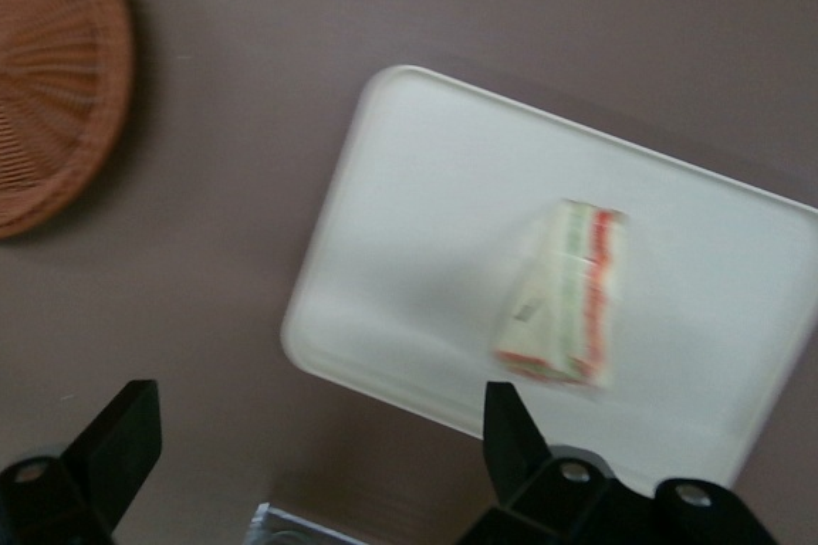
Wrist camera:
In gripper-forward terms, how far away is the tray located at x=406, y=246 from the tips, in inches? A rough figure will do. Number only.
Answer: 11
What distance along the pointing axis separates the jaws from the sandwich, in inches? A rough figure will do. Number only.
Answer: 8
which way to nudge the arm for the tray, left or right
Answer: right
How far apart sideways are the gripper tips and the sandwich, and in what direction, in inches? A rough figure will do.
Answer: 6 to the right
